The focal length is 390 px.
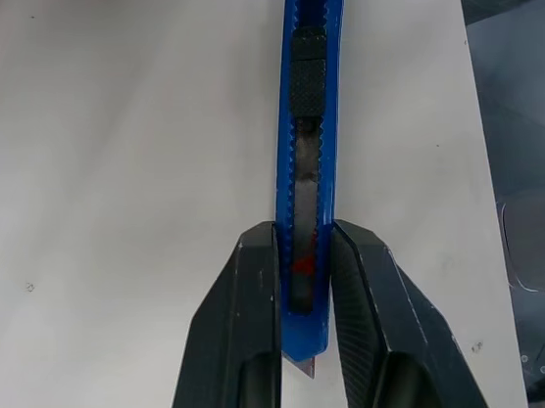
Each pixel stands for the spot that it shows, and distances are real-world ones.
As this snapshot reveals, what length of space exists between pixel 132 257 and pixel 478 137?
0.307ft

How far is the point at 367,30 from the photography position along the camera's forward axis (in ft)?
0.314

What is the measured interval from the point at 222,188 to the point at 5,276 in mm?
67

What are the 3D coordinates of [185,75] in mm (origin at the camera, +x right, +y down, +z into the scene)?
(-23, -35, 103)

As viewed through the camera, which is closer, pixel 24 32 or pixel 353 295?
pixel 353 295

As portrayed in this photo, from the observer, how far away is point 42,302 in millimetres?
105

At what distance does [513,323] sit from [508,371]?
1.1 cm

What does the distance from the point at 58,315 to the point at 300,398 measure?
6.8cm

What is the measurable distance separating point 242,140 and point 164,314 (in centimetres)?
4.9

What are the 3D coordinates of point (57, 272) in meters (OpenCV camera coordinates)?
(-0.059, 0.019, 0.105)

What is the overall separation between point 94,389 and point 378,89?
10.7 cm

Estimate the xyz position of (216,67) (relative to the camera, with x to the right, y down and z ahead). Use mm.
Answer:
(-15, -36, 101)

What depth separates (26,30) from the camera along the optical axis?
0.366ft

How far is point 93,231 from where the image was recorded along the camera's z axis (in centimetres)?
10.4

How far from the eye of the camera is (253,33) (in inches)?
3.94

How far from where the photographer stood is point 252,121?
9.8cm

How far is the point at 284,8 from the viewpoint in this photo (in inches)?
3.97

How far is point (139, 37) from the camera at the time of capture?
10.7 centimetres

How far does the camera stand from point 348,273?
8.0 cm
